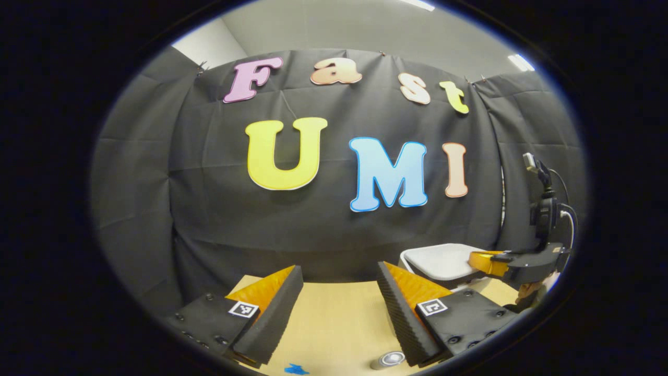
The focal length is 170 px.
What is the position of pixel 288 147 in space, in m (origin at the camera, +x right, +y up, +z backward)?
(-0.200, 0.217, -0.667)

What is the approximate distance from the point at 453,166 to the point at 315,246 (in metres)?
0.80

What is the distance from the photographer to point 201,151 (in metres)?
0.65

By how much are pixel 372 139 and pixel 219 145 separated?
2.416ft

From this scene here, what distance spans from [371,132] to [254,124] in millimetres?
537

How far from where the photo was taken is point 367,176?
2.225 ft

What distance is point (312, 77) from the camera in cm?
65.0

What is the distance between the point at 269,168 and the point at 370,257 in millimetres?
631

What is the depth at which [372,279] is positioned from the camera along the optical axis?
0.70m

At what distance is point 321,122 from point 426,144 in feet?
1.65

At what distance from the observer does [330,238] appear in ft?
2.25

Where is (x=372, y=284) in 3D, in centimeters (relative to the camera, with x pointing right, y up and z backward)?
(16.6, -46.9, -63.4)

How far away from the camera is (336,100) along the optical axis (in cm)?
66.2

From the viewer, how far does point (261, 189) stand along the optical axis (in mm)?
672

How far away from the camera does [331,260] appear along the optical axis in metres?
0.69

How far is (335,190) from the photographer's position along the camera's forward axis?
679 mm

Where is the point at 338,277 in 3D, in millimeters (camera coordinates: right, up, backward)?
(16, -452, -696)

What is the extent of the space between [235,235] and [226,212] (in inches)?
5.29
